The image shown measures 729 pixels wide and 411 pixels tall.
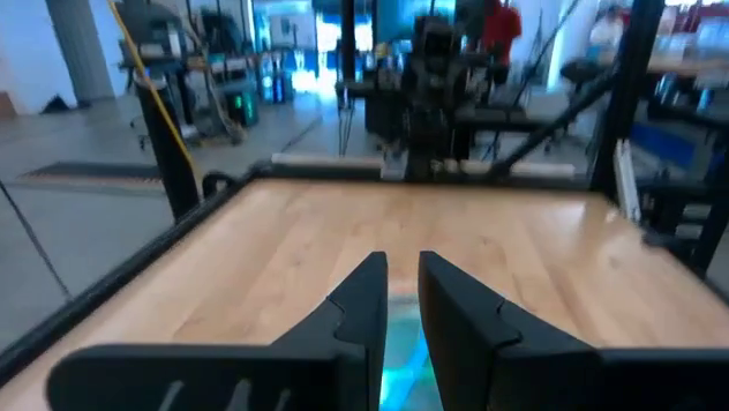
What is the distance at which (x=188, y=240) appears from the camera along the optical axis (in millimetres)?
571

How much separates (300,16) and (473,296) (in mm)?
5579

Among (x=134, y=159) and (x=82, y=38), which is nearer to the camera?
(x=134, y=159)

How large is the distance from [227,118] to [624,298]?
4715 millimetres

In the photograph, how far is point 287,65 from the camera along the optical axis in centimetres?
511.8

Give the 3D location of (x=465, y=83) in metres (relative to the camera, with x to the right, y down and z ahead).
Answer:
(0.153, -0.185, 0.567)

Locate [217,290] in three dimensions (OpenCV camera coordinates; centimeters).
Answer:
(-18.1, 10.4, 45.8)

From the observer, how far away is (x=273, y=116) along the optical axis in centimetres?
532.9

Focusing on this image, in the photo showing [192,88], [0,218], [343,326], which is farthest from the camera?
[192,88]

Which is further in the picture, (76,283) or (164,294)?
(76,283)

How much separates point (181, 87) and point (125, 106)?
190.3 cm

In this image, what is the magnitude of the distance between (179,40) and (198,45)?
0.184 m

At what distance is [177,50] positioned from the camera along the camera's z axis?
12.371 ft

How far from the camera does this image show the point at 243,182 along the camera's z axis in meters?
0.770

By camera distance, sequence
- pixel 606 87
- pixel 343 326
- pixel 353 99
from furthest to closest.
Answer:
pixel 353 99
pixel 606 87
pixel 343 326

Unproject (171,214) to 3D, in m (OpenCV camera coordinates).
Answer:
(-1.356, 0.061, 2.619)

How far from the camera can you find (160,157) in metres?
1.584

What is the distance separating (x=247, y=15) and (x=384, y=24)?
13.962ft

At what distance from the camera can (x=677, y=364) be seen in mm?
34

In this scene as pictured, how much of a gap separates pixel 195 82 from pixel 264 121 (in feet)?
3.315

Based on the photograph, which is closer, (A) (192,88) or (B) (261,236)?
(B) (261,236)

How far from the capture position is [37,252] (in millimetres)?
2144

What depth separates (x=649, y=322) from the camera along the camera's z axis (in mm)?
398
